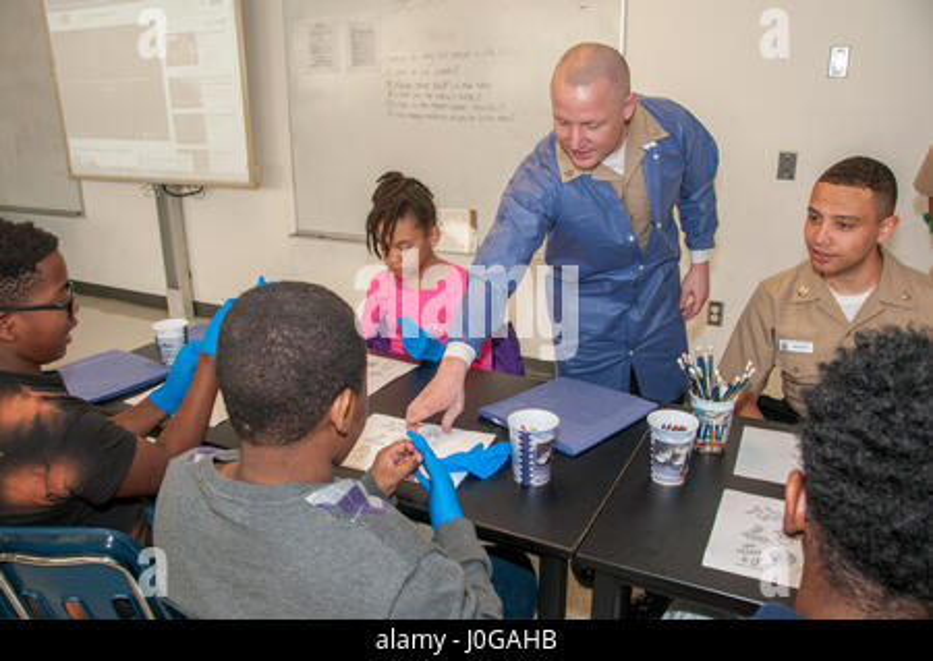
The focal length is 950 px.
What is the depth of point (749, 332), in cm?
203.1
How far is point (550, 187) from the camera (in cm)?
209.0
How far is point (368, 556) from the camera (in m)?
1.156
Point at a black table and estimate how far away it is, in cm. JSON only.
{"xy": [498, 494], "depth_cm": 151.9}
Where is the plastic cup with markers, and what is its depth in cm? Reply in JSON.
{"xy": [712, 398], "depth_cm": 160.9}
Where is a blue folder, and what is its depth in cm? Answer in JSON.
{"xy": [575, 411], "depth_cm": 175.6}
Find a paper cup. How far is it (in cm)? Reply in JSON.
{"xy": [531, 446], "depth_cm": 149.9}
